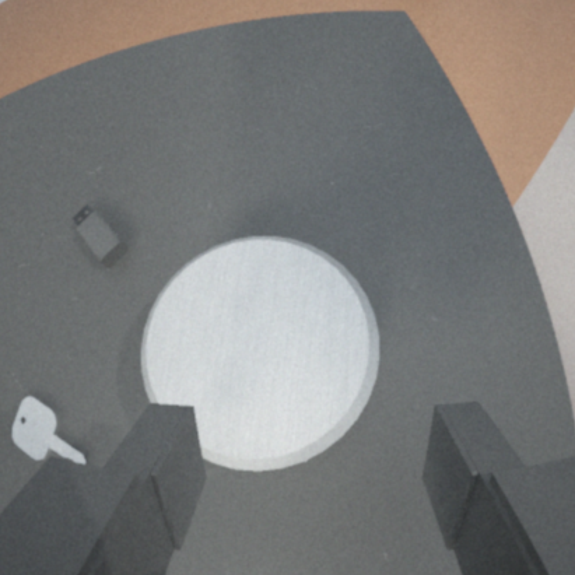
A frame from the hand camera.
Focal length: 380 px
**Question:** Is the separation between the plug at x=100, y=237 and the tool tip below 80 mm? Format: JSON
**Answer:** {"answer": false}

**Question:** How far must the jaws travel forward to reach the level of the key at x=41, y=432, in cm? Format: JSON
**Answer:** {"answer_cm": 4.3}

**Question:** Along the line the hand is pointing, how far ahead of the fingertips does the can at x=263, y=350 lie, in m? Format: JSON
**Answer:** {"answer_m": 0.037}

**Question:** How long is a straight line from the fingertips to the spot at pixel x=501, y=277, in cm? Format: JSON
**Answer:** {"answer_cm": 12.7}

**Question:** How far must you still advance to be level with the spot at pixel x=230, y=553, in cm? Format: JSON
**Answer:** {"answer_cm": 2.0}

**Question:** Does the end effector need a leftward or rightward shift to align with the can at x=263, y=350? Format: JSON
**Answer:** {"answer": "left"}

